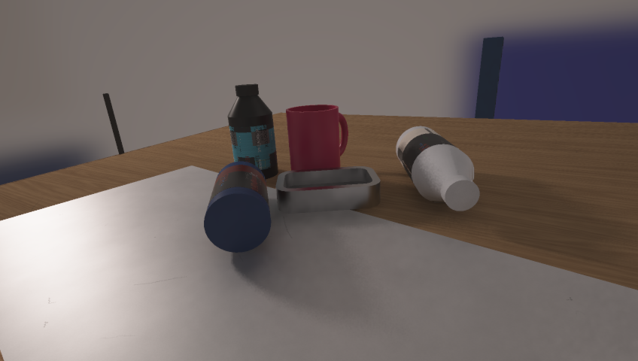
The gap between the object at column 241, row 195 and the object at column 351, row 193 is 9mm.
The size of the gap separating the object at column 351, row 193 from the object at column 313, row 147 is 5mm.
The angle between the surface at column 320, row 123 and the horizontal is 90°.
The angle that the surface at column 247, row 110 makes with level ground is 55°.
